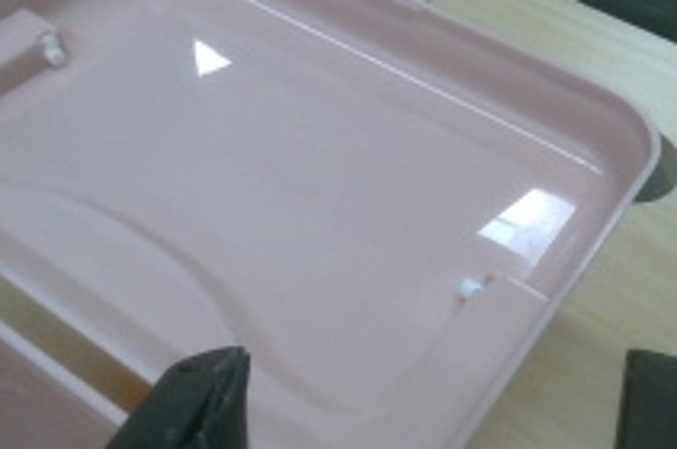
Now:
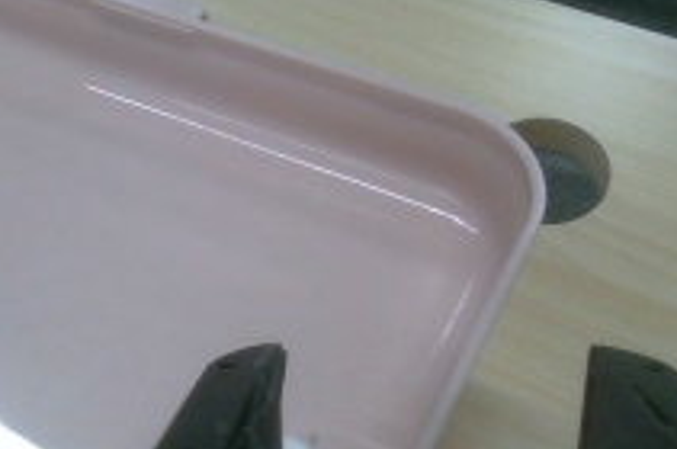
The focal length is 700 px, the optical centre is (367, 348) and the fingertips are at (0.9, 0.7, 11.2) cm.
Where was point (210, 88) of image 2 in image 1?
[419, 47]
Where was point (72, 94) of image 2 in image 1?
[317, 43]
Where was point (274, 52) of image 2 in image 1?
[476, 25]
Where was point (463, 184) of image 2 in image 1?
[598, 143]
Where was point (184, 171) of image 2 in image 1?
[391, 99]
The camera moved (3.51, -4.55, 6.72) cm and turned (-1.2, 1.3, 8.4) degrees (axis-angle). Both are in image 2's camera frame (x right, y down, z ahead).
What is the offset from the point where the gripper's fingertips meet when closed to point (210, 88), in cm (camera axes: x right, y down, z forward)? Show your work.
Match in image 1: (419, 47)
Lens distortion: small
With the camera's turn undone = (419, 47) rotated by (1.2, -1.3, -8.4) degrees = (358, 26)
Disparity in x = 358 - 210 = 148 px
Pixels from centre = 358 - 367 = -9 px
Depth = (focal length · move right - pixels from centre · move ahead) / disparity = (700 · 3.51 - (-9) · 6.72) / 148 = (2457 - (-60.48)) / 148 = 2517.48 / 148 = 17.0 cm
Right of the camera = (x - centre x) · depth / focal length = (210 - 367) · 17.0 / 700 = -3.8 cm
Down from the camera = (y - centre y) · depth / focal length = (88 - 348) · 17.0 / 700 = -6.3 cm
Offset = (right, down, depth) - fingertips = (-3.8, -6.3, 17.0) - (0.9, 0.7, 11.2) = (-4.7, -7.0, 5.8) cm
Would the fingertips close on that exact spot? no
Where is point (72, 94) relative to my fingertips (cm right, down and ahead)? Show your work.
Match in image 1: (317, 43)
Lens distortion: small
With the camera's turn undone = (317, 43) rotated by (1.2, -1.3, -8.4) degrees = (255, 37)
Disparity in x = 255 - 72 = 183 px
Pixels from centre = 255 - 367 = -112 px
Depth = (focal length · move right - pixels from centre · move ahead) / disparity = (700 · 3.51 - (-112) · 6.72) / 183 = (2457 - (-752.64)) / 183 = 3209.64 / 183 = 17.5 cm
Right of the camera = (x - centre x) · depth / focal length = (72 - 367) · 17.5 / 700 = -7.4 cm
Down from the camera = (y - centre y) · depth / focal length = (94 - 348) · 17.5 / 700 = -6.3 cm
Offset = (right, down, depth) - fingertips = (-7.4, -6.3, 17.5) - (0.9, 0.7, 11.2) = (-8.3, -7.0, 6.3) cm
Would the fingertips close on that exact spot? no
